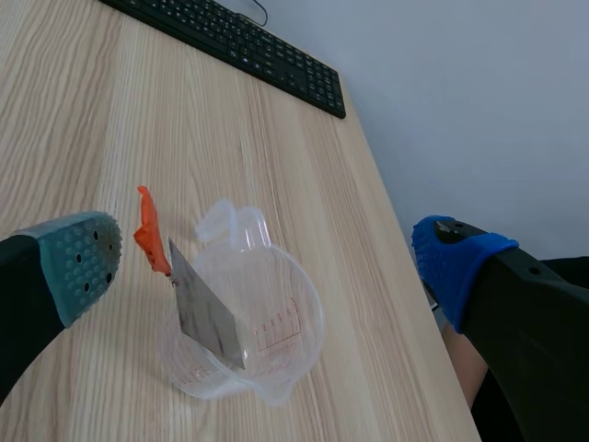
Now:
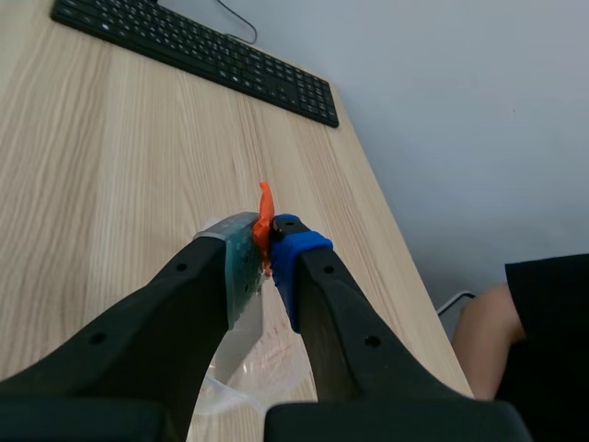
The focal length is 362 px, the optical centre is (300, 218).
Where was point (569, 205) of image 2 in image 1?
[564, 214]
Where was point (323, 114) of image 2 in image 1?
[331, 104]
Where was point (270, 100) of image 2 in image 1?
[279, 85]
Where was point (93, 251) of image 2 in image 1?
hidden
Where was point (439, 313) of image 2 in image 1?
[433, 309]
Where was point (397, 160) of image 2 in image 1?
[399, 157]
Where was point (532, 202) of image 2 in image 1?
[529, 208]
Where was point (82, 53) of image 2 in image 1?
[91, 19]
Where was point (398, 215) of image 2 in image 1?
[396, 211]
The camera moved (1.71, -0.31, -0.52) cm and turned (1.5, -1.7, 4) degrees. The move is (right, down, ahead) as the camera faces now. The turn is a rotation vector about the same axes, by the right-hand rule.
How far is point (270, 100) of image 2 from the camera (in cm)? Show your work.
Same point in image 1: (279, 85)
Lens distortion: small
Without the rotation = (279, 85) rotated by (-1.5, 1.7, -4) degrees = (281, 97)
Disparity in x = 281 - 270 = 11 px
Pixels from centre = 281 - 300 = -19 px
Depth = (focal length * move right - pixels from centre * move ahead) / disparity = (362 * 1.71 - (-19) * (-0.52)) / 11 = (619.02 - 9.88) / 11 = 609.14 / 11 = 55.4 cm
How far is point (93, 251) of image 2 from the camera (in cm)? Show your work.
Same point in image 1: hidden, so can't triangulate
Depth by eye: about 28.0 cm
